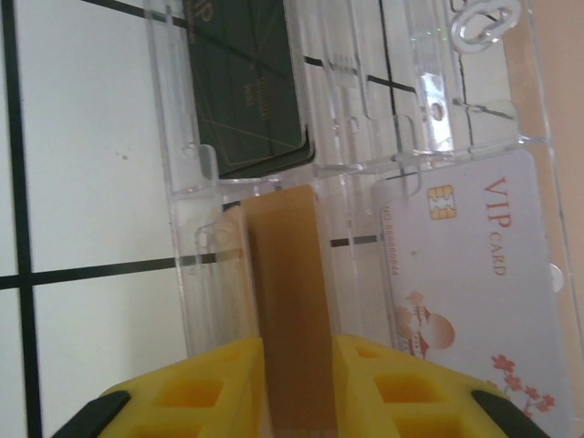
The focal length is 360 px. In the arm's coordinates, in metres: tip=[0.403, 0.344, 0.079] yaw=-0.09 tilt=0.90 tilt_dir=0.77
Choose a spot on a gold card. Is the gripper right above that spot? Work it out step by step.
Gold card: pixel (290, 311)
Where the gripper would land: (198, 333)
Error right in the picture ≈ 0.013 m
Error up in the picture ≈ 0.009 m
Picture right, in the arm's axes = (cos(yaw), sin(yaw)) = (cos(-0.09), sin(-0.09)) = (0.996, -0.090)
Picture up, in the arm's axes = (-sin(yaw), cos(yaw)) = (0.090, 0.996)
Move = error right · picture right + error up · picture up = 0.013 · (0.996, -0.090) + 0.009 · (0.090, 0.996) = (0.014, 0.008) m
Goal = tip + move = (0.403, 0.344) + (0.014, 0.008) = (0.417, 0.352) m
Distance to move = √(0.014² + 0.008²) = 0.016 m
Lined up (within 0.02 m)? 0.016 < 0.02, so yes
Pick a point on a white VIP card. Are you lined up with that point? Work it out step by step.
White VIP card: pixel (474, 274)
Where the gripper would land: (198, 333)
Error right in the picture ≈ 0.059 m
Error up in the picture ≈ 0.020 m
Picture right, in the arm's axes = (cos(yaw), sin(yaw)) = (cos(-0.09), sin(-0.09)) = (0.996, -0.090)
Picture up, in the arm's axes = (-sin(yaw), cos(yaw)) = (0.090, 0.996)
Move = error right · picture right + error up · picture up = 0.059 · (0.996, -0.090) + 0.020 · (0.090, 0.996) = (0.061, 0.015) m
Goal = tip + move = (0.403, 0.344) + (0.061, 0.015) = (0.464, 0.359) m
Distance to move = √(0.061² + 0.015²) = 0.063 m
Lined up (within 0.02 m)? 0.063 ≥ 0.02, so no
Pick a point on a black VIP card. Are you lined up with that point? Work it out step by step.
Black VIP card: pixel (251, 82)
Where the gripper would land: (198, 333)
Error right in the picture ≈ -0.002 m
Error up in the picture ≈ 0.087 m
Picture right, in the arm's axes = (cos(yaw), sin(yaw)) = (cos(-0.09), sin(-0.09)) = (0.996, -0.090)
Picture up, in the arm's axes = (-sin(yaw), cos(yaw)) = (0.090, 0.996)
Move = error right · picture right + error up · picture up = -0.002 · (0.996, -0.090) + 0.087 · (0.090, 0.996) = (0.006, 0.087) m
Goal = tip + move = (0.403, 0.344) + (0.006, 0.087) = (0.409, 0.431) m
Distance to move = √(0.006² + 0.087²) = 0.087 m
Lined up (within 0.02 m)? 0.087 ≥ 0.02, so no
